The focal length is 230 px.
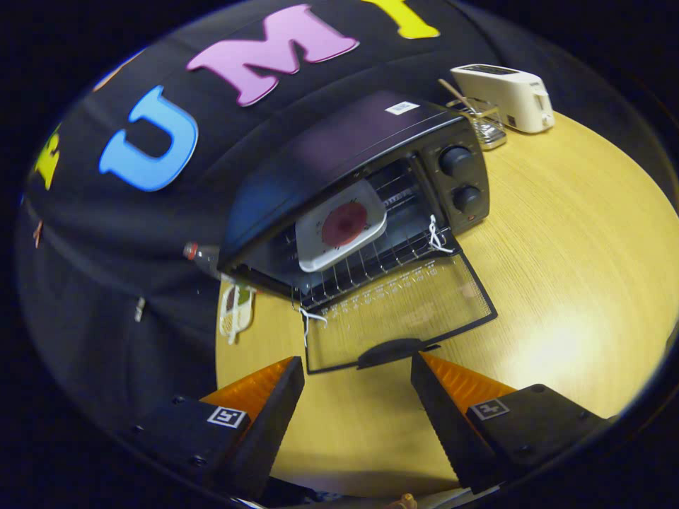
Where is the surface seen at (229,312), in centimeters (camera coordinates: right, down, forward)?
(-29.4, 17.1, 55.0)

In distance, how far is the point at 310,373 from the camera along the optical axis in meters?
0.338

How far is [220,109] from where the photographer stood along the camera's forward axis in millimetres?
414

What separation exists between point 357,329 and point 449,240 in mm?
195

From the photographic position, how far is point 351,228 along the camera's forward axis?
32.2 cm

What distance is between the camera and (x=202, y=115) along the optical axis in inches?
16.00

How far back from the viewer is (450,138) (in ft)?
0.546

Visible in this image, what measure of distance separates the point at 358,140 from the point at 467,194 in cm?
13.3

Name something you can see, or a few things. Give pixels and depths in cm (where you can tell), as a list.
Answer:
- white toaster (507, 95)
- counter (569, 283)
- door handle (392, 350): 28.4 cm
- oven (349, 191)
- glass holder (487, 121)
- small packet (236, 309): 53.2 cm

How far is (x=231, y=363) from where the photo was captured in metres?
0.475

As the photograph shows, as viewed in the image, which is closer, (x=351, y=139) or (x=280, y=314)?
(x=351, y=139)

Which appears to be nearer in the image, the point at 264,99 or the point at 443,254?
the point at 443,254

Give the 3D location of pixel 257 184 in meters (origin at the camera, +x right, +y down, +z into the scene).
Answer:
(-0.126, -0.122, 0.325)

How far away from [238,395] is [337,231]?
280 millimetres

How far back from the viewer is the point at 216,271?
0.377 metres

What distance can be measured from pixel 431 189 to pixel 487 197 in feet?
0.276

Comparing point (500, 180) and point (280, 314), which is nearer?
point (500, 180)

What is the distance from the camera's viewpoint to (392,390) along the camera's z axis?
0.846 feet
